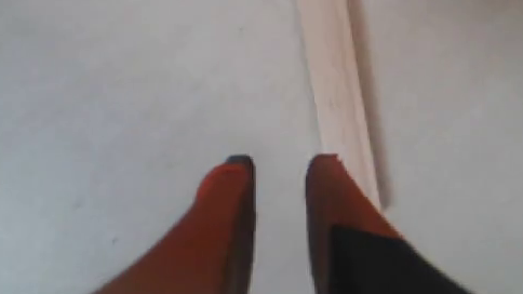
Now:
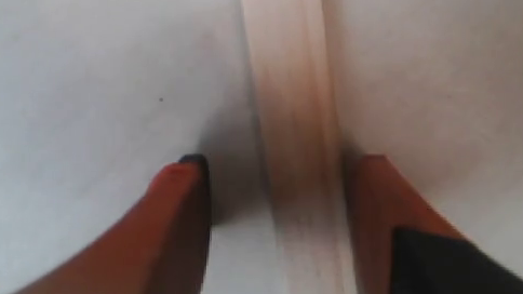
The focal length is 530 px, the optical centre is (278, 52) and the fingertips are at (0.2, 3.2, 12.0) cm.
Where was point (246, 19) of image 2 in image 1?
out of view
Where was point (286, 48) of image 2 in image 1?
[321, 2]
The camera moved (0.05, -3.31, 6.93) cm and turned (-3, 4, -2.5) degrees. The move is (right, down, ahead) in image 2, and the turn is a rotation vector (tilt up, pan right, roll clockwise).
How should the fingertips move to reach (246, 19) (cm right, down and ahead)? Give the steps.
In image 1: out of view, so can't triangulate
Depth ≈ 11.6 cm
Right of the camera = (x − centre x) × depth / focal length = (246 − 278) × 11.6 / 530 = -0.7 cm
Down from the camera = (y − centre y) × depth / focal length = (19 − 52) × 11.6 / 530 = -0.7 cm
Offset = (right, down, depth) − fingertips = (-0.7, -0.7, 11.6) − (0.2, 3.2, 12.0) = (-0.9, -3.9, -0.4) cm
Between the fingers? no
